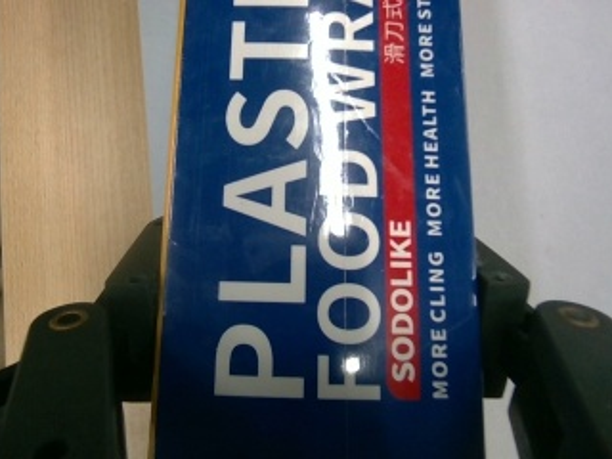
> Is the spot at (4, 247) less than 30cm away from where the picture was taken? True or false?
True.
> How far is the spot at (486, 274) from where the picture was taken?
The camera is 8cm from the spot at (486, 274).
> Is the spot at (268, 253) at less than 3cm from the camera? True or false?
False.
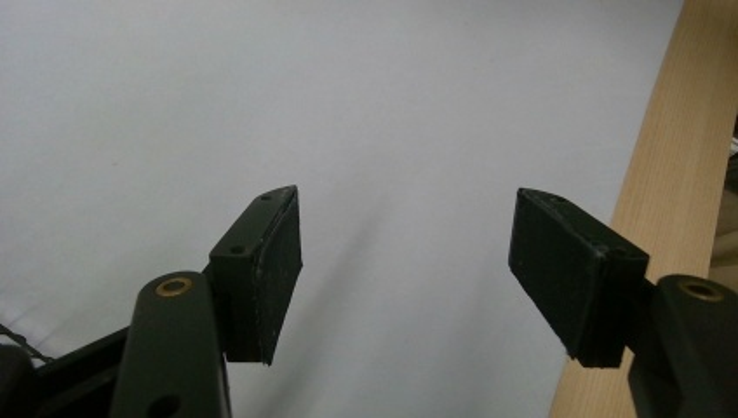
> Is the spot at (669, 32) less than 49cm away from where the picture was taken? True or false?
True.
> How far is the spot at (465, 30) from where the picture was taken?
The camera is 23cm from the spot at (465, 30).
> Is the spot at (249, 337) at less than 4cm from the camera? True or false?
False.
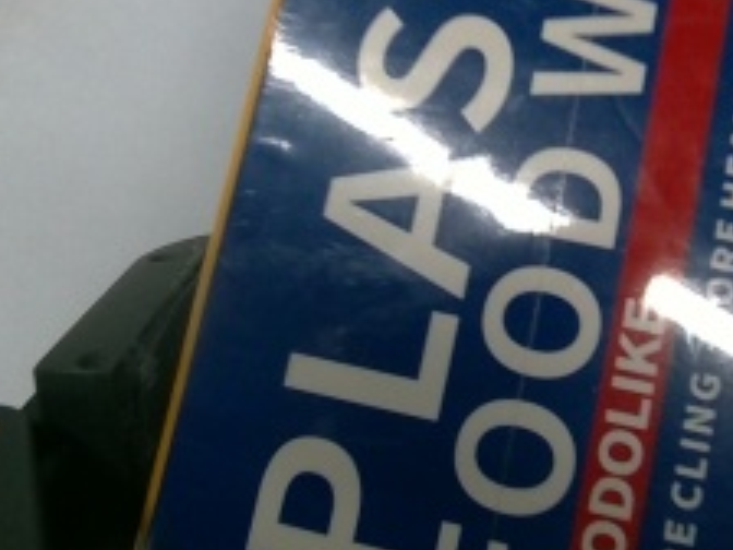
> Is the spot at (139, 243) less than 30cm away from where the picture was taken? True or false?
True.
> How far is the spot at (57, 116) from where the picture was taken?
The camera is 13cm from the spot at (57, 116).
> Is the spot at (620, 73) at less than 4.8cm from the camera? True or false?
False.
